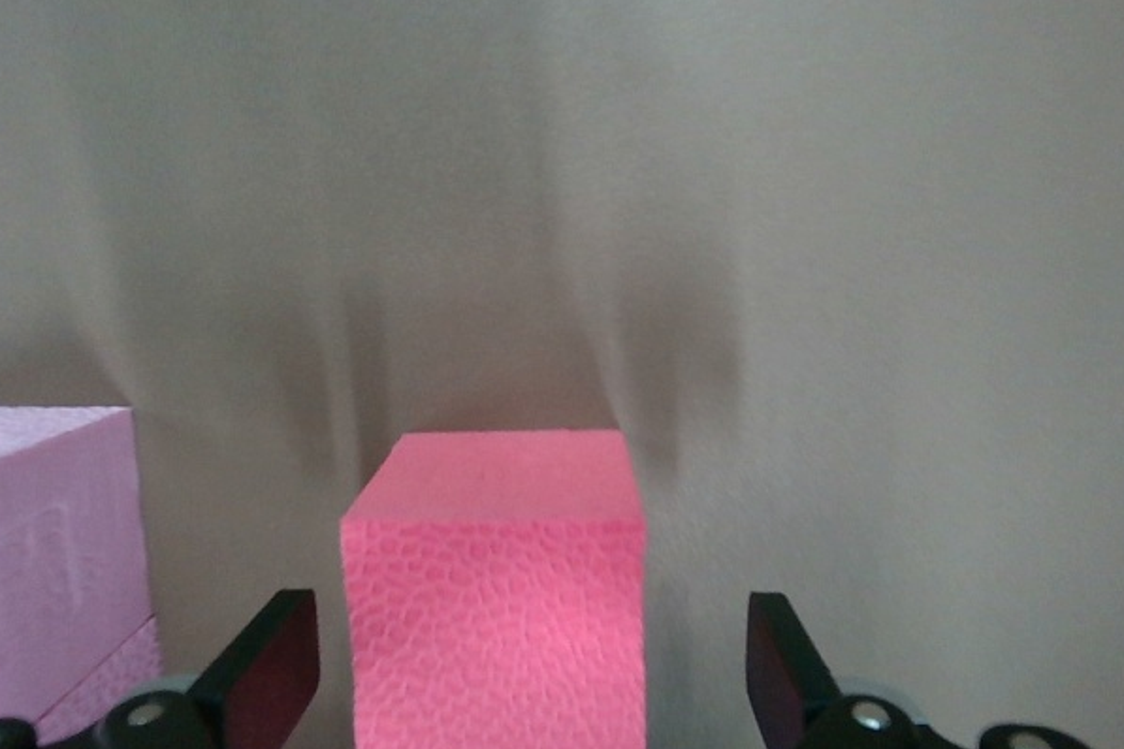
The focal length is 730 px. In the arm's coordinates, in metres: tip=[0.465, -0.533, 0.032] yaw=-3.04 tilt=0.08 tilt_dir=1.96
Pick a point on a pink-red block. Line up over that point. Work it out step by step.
Pink-red block: at (497, 625)
Spot straight below the gripper: (532, 633)
Gap right in the picture ≈ -0.006 m
Gap up in the picture ≈ 0.015 m
Picture right, in the arm's axes = (cos(yaw), sin(yaw)) = (cos(-3.04), sin(-3.04)) = (-0.995, -0.101)
Picture up, in the arm's axes = (-sin(yaw), cos(yaw)) = (0.101, -0.995)
Move = gap right · picture right + gap up · picture up = -0.006 · (-0.995, -0.101) + 0.015 · (0.101, -0.995) = (0.007, -0.014) m
Target = tip + move = (0.465, -0.533) + (0.007, -0.014) = (0.472, -0.547) m
Length of the move = √(0.007² + (-0.014)²) = 0.016 m
Lined up to begin with (within 0.02 m)? 0.016 < 0.02, so yes
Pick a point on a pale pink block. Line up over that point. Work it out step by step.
Pale pink block: at (42, 557)
Spot straight below the gripper: (532, 633)
Gap right in the picture ≈ -0.112 m
Gap up in the picture ≈ 0.019 m
Picture right, in the arm's axes = (cos(yaw), sin(yaw)) = (cos(-3.04), sin(-3.04)) = (-0.995, -0.101)
Picture up, in the arm's axes = (-sin(yaw), cos(yaw)) = (0.101, -0.995)
Move = gap right · picture right + gap up · picture up = -0.112 · (-0.995, -0.101) + 0.019 · (0.101, -0.995) = (0.113, -0.008) m
Target = tip + move = (0.465, -0.533) + (0.113, -0.008) = (0.578, -0.541) m
Length of the move = √(0.113² + (-0.008)²) = 0.113 m
Lined up to begin with (within 0.02 m)? 0.113 ≥ 0.02, so no
